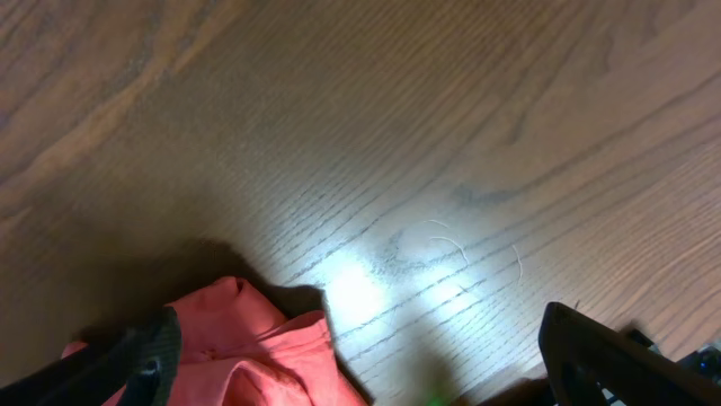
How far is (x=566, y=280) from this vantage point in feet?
0.968

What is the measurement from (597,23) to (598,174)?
10.4 cm

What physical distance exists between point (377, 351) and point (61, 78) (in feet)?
0.981

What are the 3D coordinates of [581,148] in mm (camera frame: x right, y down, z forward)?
(163, -38, 263)

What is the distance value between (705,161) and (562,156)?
0.112m

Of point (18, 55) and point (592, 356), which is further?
point (18, 55)

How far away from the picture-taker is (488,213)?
274 mm

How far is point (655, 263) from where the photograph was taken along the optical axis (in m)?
0.295

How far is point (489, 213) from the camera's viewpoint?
274 mm

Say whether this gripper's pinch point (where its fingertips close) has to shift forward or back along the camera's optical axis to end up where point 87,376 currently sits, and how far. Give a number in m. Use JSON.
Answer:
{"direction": "back", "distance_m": 0.031}

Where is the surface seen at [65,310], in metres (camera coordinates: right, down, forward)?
(-0.225, 0.084, 0.279)

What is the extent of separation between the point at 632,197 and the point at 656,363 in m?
0.268

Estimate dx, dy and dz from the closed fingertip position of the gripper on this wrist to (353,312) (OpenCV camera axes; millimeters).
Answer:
(-3, 54, 198)

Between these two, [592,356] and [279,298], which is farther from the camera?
[279,298]

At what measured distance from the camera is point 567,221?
27.9 cm

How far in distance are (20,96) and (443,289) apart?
0.321m

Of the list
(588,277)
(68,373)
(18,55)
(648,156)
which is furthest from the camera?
(588,277)

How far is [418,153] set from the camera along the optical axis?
0.844ft

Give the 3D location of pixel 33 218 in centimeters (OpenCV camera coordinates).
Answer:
(-22.9, 1.2, 25.6)

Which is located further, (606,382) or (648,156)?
(648,156)

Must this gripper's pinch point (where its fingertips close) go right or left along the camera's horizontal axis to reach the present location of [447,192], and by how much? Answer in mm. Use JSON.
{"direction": "right", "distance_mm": 66}

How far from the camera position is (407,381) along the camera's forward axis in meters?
0.317

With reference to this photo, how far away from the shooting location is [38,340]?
0.935ft

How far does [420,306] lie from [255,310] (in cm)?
12.9

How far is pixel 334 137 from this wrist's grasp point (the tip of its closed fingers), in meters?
0.175

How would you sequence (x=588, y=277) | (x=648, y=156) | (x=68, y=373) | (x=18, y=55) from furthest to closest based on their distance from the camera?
1. (x=588, y=277)
2. (x=648, y=156)
3. (x=18, y=55)
4. (x=68, y=373)

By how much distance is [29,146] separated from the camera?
0.793 ft
